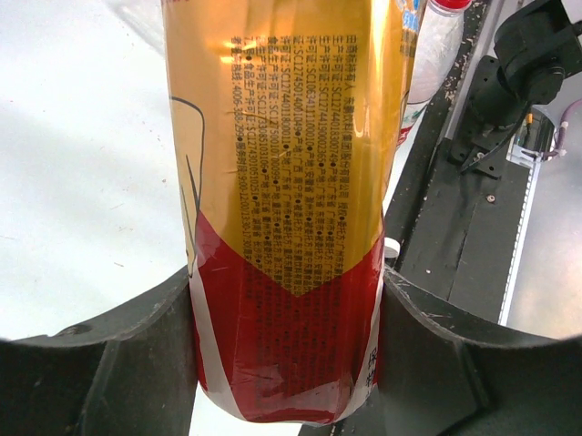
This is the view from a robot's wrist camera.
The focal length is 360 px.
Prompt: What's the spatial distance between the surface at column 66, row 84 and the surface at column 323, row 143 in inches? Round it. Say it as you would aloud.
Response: nineteen inches

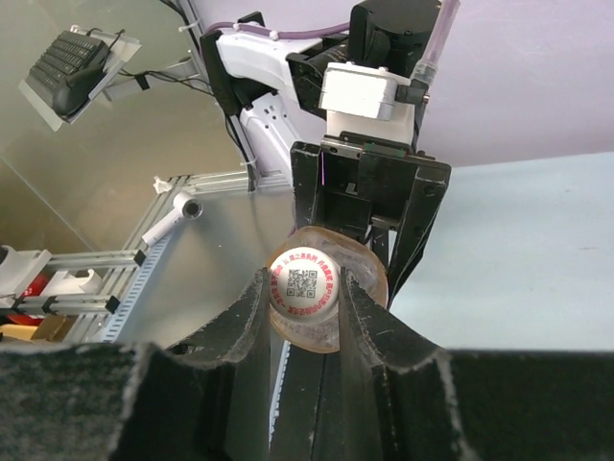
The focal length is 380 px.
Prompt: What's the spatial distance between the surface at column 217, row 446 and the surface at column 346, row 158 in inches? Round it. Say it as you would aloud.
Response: nine inches

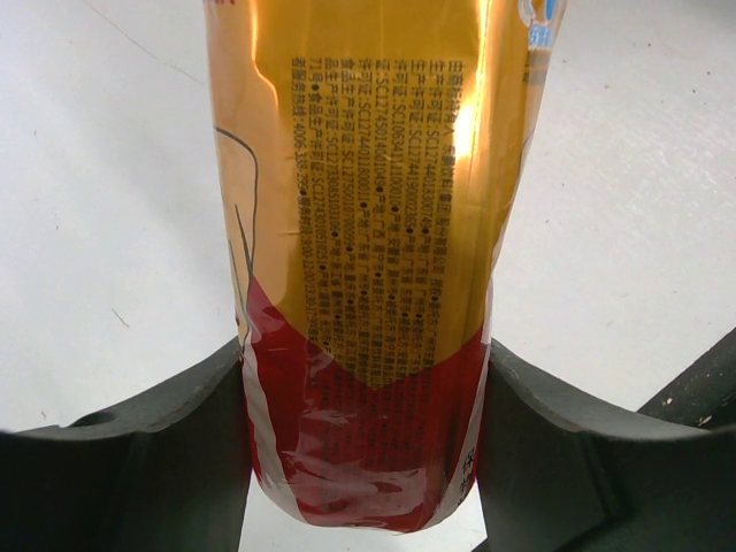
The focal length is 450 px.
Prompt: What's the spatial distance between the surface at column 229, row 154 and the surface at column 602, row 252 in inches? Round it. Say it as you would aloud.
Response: nine inches

